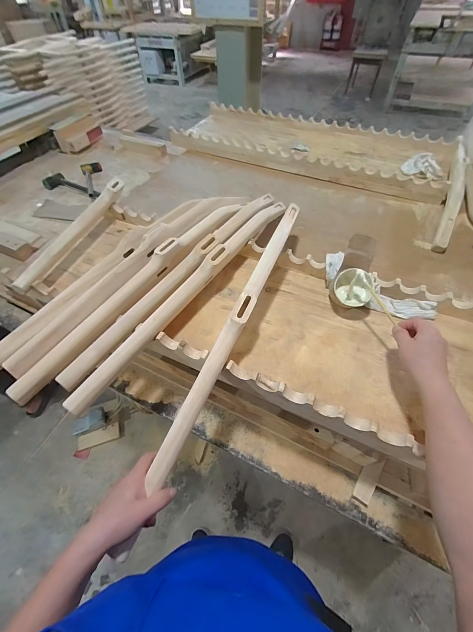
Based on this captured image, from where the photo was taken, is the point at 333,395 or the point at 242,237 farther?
the point at 242,237

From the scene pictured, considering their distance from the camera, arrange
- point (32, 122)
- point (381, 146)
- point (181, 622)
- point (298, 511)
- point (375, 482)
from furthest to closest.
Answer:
point (32, 122)
point (298, 511)
point (381, 146)
point (375, 482)
point (181, 622)

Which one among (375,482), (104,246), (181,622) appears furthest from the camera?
(104,246)

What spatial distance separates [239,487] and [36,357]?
107.5 cm

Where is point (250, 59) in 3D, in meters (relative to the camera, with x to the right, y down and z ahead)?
(0.091, -1.691, 1.763)

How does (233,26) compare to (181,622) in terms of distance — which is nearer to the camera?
(181,622)

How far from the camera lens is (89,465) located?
126.0 centimetres

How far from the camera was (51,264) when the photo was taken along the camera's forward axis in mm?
668

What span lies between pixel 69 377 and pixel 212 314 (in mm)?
299

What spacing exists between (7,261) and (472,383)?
139.5 cm

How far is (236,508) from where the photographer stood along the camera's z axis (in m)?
1.17

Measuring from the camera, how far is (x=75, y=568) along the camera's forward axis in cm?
30.9

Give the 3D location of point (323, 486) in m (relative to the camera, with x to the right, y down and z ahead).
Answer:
(0.185, 0.361, 0.579)

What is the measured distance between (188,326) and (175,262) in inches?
6.17

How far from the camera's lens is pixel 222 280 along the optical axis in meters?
0.68

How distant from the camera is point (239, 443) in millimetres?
629

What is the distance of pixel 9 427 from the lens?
1.34 m

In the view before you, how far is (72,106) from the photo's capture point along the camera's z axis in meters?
1.57

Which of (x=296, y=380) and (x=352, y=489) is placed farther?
(x=352, y=489)

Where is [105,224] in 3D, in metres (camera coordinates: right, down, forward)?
(-0.415, -0.290, 0.848)

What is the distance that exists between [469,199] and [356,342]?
2.229 ft

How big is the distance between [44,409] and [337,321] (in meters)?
1.52

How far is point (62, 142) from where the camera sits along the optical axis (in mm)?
1463
